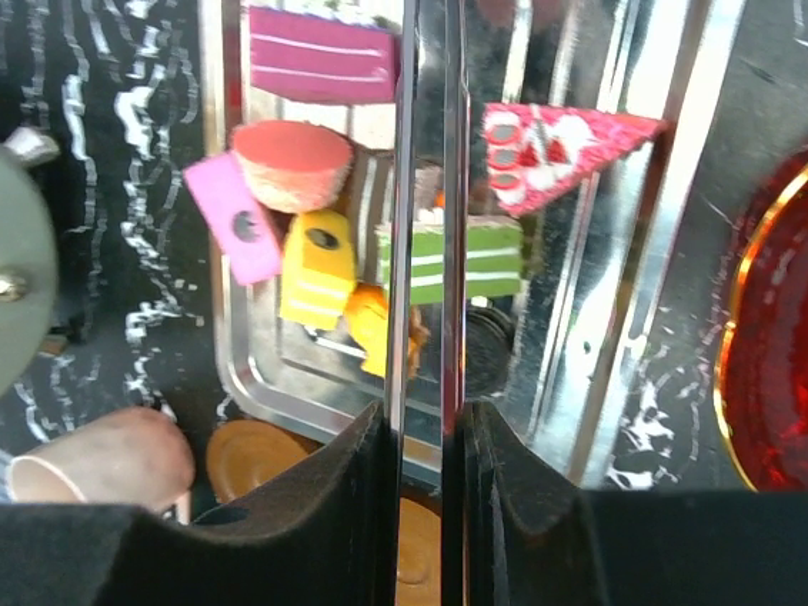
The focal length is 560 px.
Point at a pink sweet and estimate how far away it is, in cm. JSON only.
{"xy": [243, 229], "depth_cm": 29.3}
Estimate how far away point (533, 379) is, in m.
0.304
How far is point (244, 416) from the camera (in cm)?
39.9
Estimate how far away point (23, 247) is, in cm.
36.3
